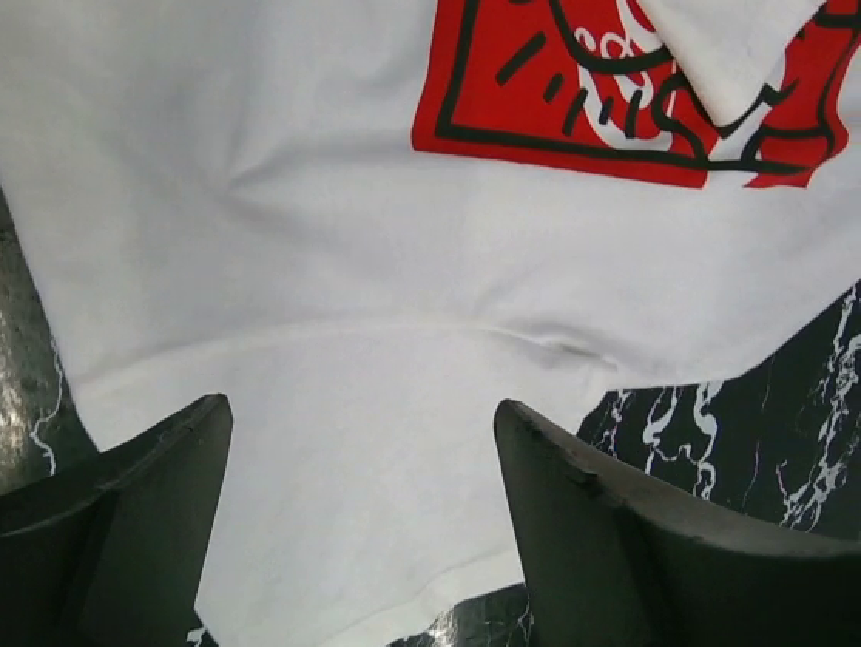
- Left/right offset of the white cloth at (238, 230) with respect to the end effector? Measure in cm. Roughly is fine. Spell it out.
- five centimetres left
- Please report the distance between the lens and the white cloth at (238, 230). Measure in cm. Roughly is fine. Spell it out.
- twenty-three centimetres
